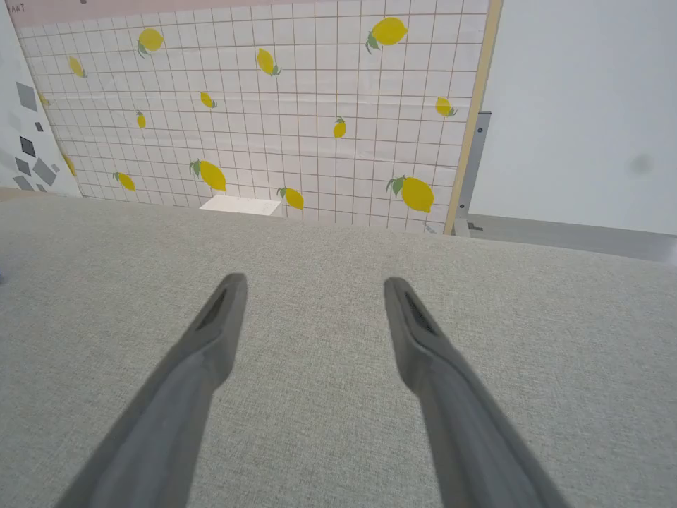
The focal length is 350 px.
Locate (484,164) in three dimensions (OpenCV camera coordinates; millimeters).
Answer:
(400, -246, 1001)

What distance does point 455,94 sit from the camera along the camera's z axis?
76.4 centimetres

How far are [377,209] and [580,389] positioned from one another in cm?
73.0

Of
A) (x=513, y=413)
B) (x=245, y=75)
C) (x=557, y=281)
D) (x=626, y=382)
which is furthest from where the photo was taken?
(x=245, y=75)

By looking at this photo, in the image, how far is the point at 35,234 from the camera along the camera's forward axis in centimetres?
40.7

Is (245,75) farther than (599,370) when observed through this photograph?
Yes

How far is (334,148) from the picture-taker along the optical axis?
0.883 metres

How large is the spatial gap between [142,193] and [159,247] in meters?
0.848

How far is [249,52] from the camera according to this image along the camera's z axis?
31.58 inches

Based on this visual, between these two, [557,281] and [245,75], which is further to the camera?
[245,75]

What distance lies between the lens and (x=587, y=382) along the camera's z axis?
255mm

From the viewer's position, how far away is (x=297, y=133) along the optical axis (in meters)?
0.883

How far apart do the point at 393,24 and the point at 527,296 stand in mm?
642

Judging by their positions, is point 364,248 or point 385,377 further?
point 364,248

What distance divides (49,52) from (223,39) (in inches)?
22.40

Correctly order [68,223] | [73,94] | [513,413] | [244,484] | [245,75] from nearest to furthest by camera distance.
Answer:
[244,484] < [513,413] < [68,223] < [245,75] < [73,94]

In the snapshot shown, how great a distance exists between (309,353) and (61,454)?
17.1 cm

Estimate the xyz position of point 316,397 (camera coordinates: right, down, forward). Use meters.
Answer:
(-0.015, 0.096, 0.234)

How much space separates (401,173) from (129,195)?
885 mm

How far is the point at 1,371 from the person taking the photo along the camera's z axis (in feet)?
0.777

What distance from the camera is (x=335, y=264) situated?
36.2 centimetres

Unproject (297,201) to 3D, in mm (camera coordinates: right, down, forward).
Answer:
(-115, -150, 992)

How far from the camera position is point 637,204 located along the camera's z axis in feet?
3.187
